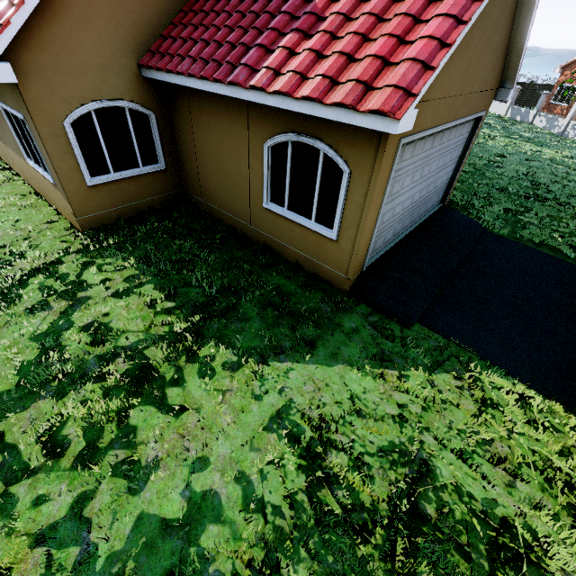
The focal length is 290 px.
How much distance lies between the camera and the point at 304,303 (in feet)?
18.7

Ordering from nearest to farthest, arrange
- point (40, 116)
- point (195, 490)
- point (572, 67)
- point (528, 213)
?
point (195, 490) → point (40, 116) → point (528, 213) → point (572, 67)

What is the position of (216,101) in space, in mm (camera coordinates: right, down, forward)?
(-1514, -3951, 6094)

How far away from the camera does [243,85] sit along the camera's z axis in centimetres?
479

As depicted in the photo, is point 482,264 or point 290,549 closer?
point 290,549

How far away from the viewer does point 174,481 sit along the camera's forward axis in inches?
132

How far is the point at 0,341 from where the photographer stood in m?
4.66

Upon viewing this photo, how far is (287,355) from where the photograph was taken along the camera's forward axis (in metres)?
4.80

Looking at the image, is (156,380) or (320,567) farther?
(156,380)

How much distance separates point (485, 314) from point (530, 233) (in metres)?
5.06

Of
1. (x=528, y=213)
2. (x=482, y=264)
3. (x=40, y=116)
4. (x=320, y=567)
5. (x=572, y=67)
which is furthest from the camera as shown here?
(x=572, y=67)

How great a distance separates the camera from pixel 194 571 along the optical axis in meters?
2.81

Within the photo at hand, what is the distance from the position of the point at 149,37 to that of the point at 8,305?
20.7 ft

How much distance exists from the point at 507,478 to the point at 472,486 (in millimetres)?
521

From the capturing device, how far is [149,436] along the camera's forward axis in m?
3.70

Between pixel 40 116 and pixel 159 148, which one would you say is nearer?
pixel 40 116

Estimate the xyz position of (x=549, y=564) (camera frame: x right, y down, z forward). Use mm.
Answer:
(2777, 2939, 3059)

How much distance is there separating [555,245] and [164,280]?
1048cm

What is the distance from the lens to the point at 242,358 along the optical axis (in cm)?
464

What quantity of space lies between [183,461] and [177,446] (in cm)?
21

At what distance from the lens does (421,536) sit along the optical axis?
312 centimetres

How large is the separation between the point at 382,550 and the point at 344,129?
18.0 feet

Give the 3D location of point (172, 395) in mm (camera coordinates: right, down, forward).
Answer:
(-1663, 1546, 4141)
